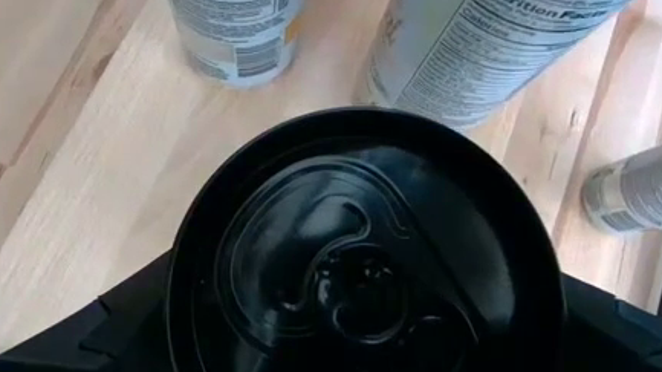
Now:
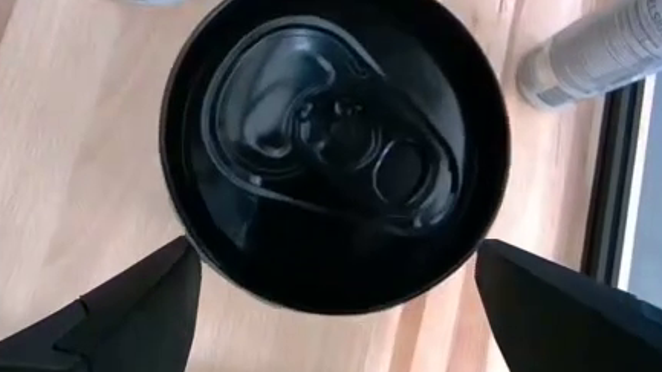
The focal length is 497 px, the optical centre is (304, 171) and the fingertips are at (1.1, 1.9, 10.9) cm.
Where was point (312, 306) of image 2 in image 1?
out of view
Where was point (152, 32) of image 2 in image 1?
[228, 110]
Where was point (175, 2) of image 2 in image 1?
[255, 84]
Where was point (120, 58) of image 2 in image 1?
[193, 132]
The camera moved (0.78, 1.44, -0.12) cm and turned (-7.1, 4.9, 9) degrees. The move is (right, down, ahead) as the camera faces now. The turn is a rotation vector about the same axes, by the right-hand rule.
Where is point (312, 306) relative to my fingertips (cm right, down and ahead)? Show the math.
Same point in image 1: out of view, so can't triangulate
Depth by eye: about 10.6 cm
Right of the camera = (x - centre x) * depth / focal length = (312 - 304) * 10.6 / 497 = 0.2 cm
Down from the camera = (y - centre y) * depth / focal length = (306 - 171) * 10.6 / 497 = 2.9 cm
Offset = (right, down, depth) - fingertips = (0.2, 2.9, 10.6) - (1.1, 1.9, 10.9) = (-0.9, 1.0, -0.3) cm
Is that point where the fingertips would close? yes
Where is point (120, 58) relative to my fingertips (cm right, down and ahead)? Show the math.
Same point in image 1: (193, 132)
Lens distortion: small
Without the rotation = (193, 132) rotated by (7.1, -4.9, -9) degrees = (135, 90)
Disparity in y = 90 - 58 = 32 px
Pixels from centre = 90 - 171 = -81 px
Depth = (focal length * move down - pixels from centre * move ahead) / disparity = (497 * 1.44 - (-81) * (-0.12)) / 32 = (715.68 - 9.72) / 32 = 705.96 / 32 = 22.1 cm
Right of the camera = (x - centre x) * depth / focal length = (120 - 304) * 22.1 / 497 = -8.2 cm
Down from the camera = (y - centre y) * depth / focal length = (58 - 171) * 22.1 / 497 = -5.0 cm
Offset = (right, down, depth) - fingertips = (-8.2, -5.0, 22.1) - (1.1, 1.9, 10.9) = (-9.3, -6.9, 11.2) cm
Is that point where the fingertips would close? no
